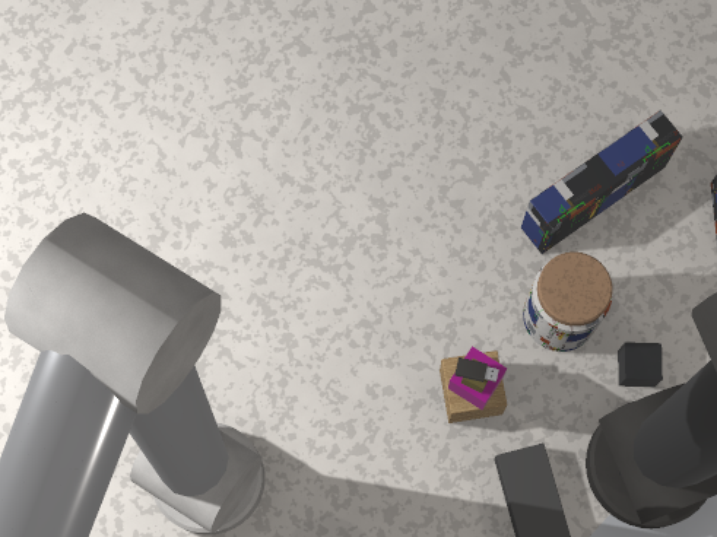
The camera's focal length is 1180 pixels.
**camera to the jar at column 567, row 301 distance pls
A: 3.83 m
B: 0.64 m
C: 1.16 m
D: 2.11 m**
C

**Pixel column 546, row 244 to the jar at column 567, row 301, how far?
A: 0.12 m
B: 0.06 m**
A

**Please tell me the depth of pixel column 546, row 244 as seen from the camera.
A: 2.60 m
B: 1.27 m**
B

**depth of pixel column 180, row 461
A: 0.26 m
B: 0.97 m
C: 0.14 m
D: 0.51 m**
B

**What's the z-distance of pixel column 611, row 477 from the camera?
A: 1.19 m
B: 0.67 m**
A

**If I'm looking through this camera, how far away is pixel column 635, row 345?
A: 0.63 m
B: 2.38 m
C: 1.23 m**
C

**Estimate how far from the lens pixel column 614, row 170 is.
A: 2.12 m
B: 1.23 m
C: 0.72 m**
B

